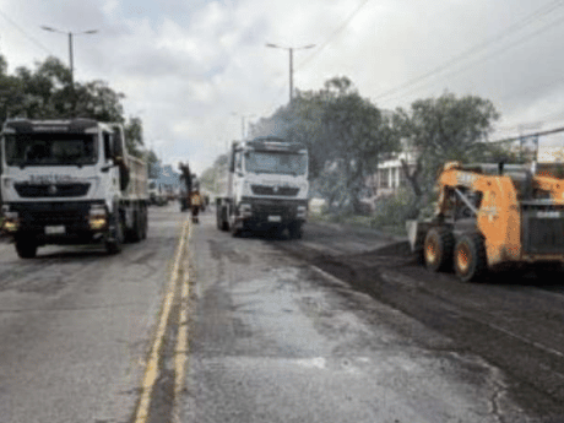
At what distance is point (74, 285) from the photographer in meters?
12.5

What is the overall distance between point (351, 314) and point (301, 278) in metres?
3.84

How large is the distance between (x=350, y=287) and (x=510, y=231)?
110 inches

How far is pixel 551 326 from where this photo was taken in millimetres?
8502

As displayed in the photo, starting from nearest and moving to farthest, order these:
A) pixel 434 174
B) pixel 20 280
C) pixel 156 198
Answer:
pixel 20 280 < pixel 434 174 < pixel 156 198

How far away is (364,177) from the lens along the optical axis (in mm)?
48056

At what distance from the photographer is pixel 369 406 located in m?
5.34

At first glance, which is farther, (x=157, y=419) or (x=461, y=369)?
(x=461, y=369)

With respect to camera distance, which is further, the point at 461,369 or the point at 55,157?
the point at 55,157

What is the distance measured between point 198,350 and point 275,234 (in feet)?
64.2

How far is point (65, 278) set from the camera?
44.1 feet

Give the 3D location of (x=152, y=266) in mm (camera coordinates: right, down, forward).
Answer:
(-2766, 1185, 15361)

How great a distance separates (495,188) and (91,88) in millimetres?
28344

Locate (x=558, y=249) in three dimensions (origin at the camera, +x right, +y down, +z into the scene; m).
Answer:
(4.58, 0.64, 11.95)

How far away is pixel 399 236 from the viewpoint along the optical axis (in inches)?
1024

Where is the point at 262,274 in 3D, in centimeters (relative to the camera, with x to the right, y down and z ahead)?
(-37, 121, 1386)

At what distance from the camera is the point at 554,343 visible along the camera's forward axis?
7.53 meters

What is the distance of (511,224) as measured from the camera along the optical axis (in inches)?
466

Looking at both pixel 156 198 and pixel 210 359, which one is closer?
pixel 210 359

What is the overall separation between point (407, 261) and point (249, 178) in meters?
8.60

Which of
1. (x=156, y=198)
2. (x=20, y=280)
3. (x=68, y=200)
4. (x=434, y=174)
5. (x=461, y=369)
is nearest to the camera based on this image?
(x=461, y=369)

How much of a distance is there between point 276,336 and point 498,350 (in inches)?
91.8

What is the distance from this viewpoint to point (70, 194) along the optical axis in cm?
1662
